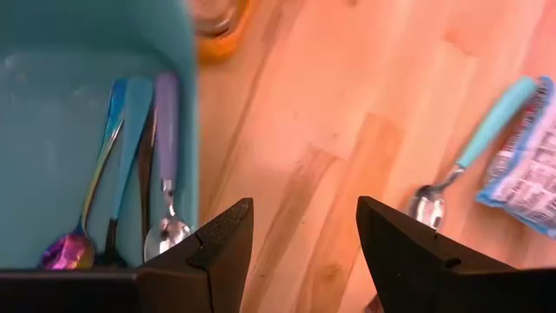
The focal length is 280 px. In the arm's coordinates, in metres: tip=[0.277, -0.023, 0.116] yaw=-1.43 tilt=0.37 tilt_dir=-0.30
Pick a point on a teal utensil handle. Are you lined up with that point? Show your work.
Teal utensil handle: pixel (519, 91)
Spot straight below the gripper: (267, 178)
Gap right in the image ≈ 0.234 m
Gap up in the image ≈ 0.079 m
Image right, in the arm's axes = (cos(yaw), sin(yaw)) = (cos(-1.43), sin(-1.43)) = (0.140, -0.990)
Image up, in the arm's axes = (-sin(yaw), cos(yaw)) = (0.990, 0.140)
Move = gap right * image right + gap up * image up = 0.234 * (0.140, -0.990) + 0.079 * (0.990, 0.140) = (0.111, -0.221) m
Goal = tip + move = (0.277, -0.023) + (0.111, -0.221) = (0.388, -0.244) m
Length of the move = sqrt(0.111^2 + (-0.221)^2) = 0.247 m
Lined up (within 0.02 m)? 0.247 >= 0.02, so no
